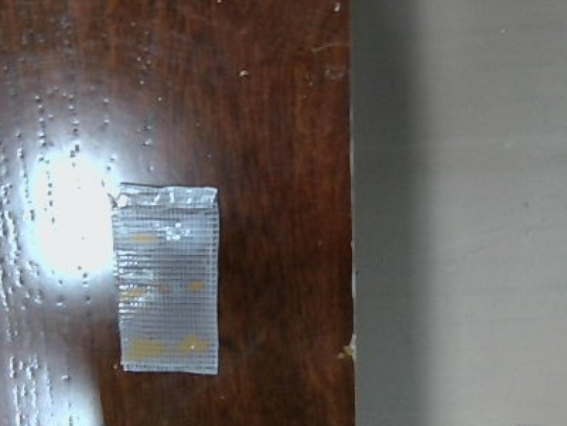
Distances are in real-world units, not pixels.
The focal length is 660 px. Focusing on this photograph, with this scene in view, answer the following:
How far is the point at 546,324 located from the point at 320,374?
0.271m

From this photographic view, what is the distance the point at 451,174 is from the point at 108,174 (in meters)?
0.262

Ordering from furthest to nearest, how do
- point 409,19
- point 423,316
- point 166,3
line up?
point 423,316 → point 409,19 → point 166,3

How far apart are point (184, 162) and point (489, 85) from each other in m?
0.257

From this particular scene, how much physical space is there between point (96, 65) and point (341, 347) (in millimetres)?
114

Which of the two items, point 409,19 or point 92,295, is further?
point 409,19

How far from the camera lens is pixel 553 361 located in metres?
0.438

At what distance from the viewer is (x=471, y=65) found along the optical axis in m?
0.396

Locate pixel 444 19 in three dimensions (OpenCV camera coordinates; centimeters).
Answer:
(9.3, -11.2, 39.0)

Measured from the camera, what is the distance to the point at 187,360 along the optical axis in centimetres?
20.9

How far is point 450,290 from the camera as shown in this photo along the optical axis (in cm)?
42.5

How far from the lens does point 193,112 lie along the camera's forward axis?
0.641 ft

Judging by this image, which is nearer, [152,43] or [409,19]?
[152,43]

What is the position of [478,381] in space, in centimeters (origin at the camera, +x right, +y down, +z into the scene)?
(12.8, 11.1, 43.8)

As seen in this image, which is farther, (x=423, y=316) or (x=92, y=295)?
(x=423, y=316)

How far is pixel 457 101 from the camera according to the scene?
0.400m

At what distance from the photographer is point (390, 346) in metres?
0.432

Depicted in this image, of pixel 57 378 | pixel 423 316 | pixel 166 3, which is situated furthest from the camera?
pixel 423 316

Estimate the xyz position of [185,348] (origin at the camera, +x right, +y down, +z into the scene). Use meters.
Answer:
(-0.031, 0.043, 0.208)

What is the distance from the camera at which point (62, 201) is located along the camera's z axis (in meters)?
0.200

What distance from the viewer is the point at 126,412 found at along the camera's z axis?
213mm

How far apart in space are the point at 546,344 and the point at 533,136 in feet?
0.445

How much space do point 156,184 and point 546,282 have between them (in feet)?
1.013
